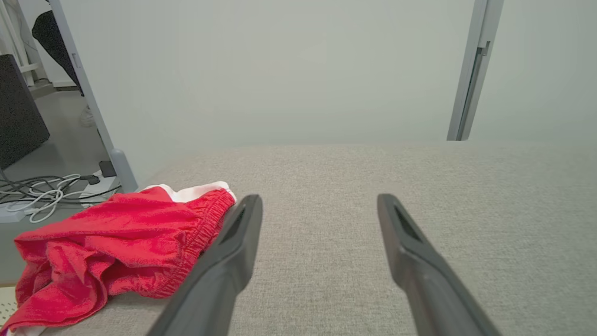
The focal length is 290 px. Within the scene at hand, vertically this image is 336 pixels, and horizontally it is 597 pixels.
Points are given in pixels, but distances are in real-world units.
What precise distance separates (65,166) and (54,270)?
1.498 metres

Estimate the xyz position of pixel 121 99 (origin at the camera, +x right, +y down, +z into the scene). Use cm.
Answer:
(-47.2, -18.2, 81.4)

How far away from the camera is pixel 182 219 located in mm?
269

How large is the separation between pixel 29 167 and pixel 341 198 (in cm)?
174.5

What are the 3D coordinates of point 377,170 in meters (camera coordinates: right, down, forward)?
(0.112, 0.004, 0.400)

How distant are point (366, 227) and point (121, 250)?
8.60 inches

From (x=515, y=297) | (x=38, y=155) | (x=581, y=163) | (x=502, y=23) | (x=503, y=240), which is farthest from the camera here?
(x=38, y=155)

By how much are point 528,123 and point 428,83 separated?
0.325 meters

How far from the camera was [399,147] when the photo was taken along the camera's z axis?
48.1 cm

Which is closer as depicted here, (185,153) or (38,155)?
(185,153)

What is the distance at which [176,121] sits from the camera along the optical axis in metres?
0.831

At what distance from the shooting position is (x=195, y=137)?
85.1 cm

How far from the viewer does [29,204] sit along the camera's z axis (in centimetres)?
108.5

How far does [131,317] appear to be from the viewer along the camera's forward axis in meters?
0.238

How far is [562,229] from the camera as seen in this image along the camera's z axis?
0.264 m

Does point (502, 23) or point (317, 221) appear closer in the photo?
point (317, 221)

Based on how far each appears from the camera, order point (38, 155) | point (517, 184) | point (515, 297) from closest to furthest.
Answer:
point (515, 297) < point (517, 184) < point (38, 155)

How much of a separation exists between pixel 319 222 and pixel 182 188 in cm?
21.3

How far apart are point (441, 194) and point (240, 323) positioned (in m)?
0.262

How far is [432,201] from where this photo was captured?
0.324m

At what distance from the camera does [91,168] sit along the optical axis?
4.580ft

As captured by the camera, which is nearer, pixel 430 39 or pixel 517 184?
pixel 517 184

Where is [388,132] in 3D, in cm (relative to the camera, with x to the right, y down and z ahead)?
(25.0, -9.9, 78.9)
